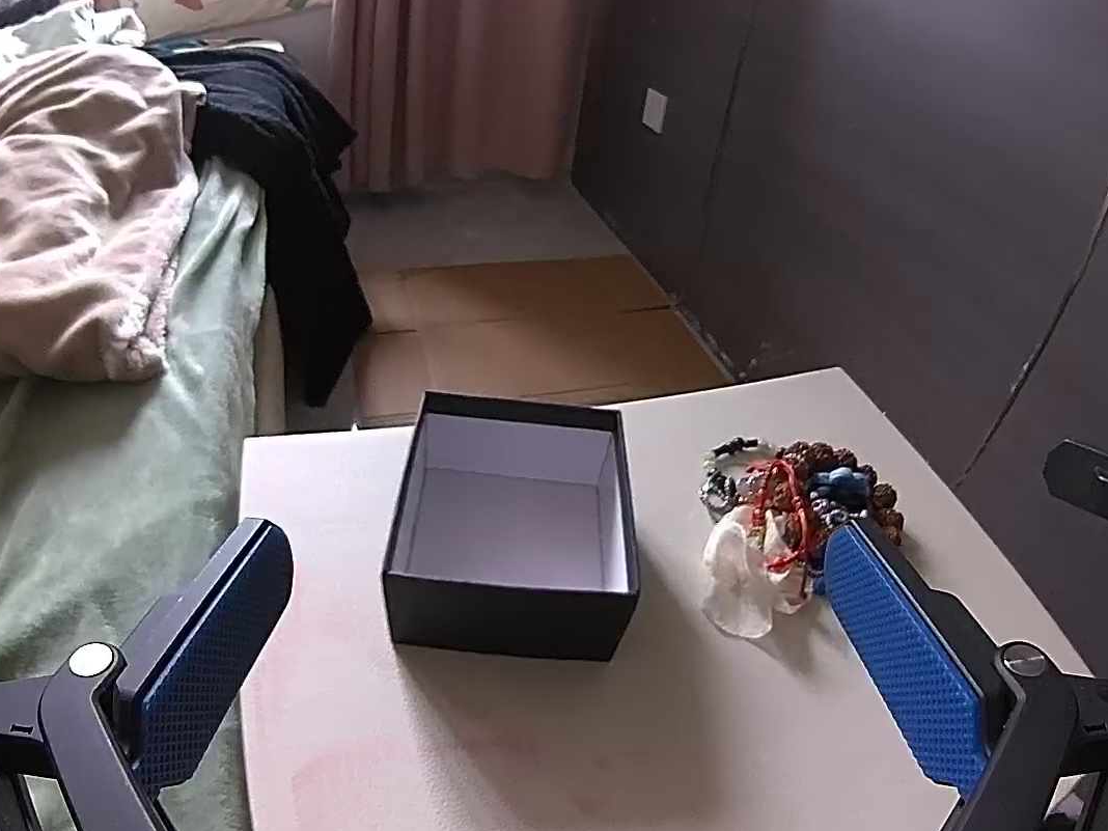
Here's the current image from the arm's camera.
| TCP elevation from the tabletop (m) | 0.174 |
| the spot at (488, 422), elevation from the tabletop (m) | 0.041 |
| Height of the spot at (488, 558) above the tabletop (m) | 0.000 |
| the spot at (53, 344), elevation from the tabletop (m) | 0.042 |
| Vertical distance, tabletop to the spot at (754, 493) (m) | 0.015 |
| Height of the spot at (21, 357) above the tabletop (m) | 0.041 |
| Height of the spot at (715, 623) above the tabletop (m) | 0.000 |
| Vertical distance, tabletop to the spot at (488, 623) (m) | 0.029 |
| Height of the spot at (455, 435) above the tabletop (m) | 0.029 |
